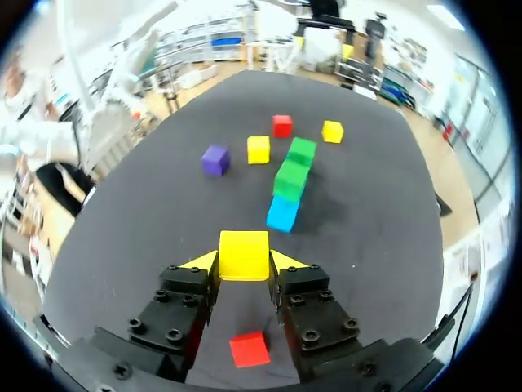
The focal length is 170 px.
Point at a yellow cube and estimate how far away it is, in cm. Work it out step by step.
Location: (243, 256)
Opposite edges: (218, 256), (269, 256)
Apparent size = 269 - 218 = 51 px
Real size ≈ 3.1 cm
Depth = focal length * real size / apparent size = 170 * 3.1 / 51 = 10.3 cm
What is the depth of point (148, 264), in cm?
17.9
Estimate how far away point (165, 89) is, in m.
2.691
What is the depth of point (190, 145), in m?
0.306
